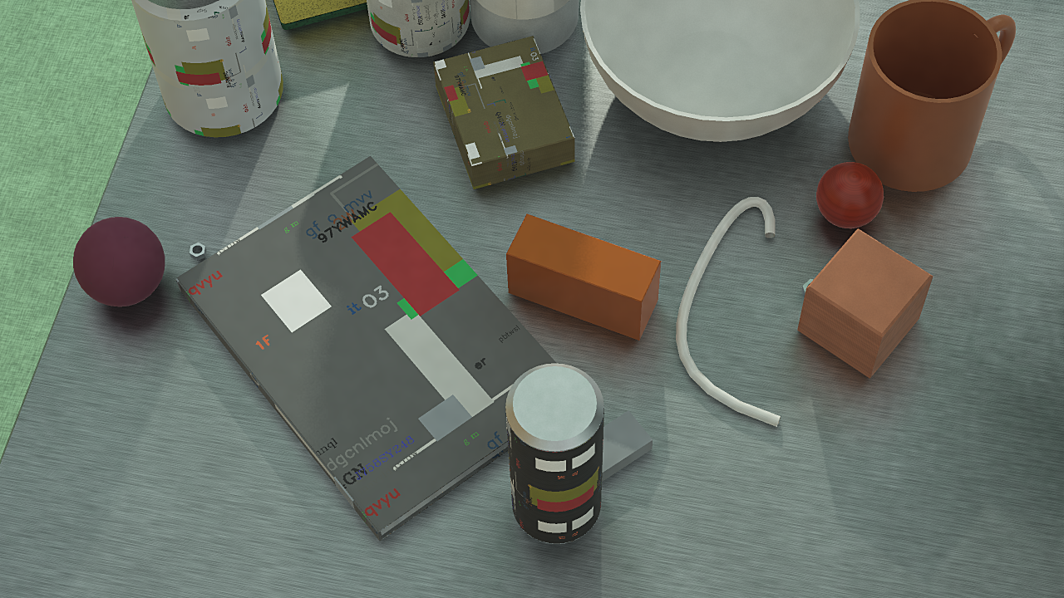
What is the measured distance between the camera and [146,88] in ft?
4.14

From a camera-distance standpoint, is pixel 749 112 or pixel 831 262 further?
pixel 749 112

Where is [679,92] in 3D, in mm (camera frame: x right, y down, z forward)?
(100, -140, 1248)

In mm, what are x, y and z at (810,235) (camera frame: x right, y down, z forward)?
(180, -41, 1193)

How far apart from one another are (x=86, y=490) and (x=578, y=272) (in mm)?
325

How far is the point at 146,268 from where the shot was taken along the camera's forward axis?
114.1 cm

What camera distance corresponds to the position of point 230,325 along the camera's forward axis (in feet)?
3.78

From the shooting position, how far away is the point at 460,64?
123.3cm

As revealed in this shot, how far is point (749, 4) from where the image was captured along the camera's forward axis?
1273 millimetres

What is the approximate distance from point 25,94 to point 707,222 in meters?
1.30

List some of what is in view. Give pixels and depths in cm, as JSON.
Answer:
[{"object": "ball", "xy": [849, 195], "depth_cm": 116.1}, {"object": "nut", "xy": [196, 247], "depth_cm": 119.4}]

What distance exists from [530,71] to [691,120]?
0.13m

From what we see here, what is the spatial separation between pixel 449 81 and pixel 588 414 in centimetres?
33.2

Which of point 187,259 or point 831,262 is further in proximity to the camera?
point 187,259

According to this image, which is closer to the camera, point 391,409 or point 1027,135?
point 391,409

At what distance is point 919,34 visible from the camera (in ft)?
3.91

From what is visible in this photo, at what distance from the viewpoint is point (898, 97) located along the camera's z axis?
3.720 ft

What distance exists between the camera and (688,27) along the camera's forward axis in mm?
1275
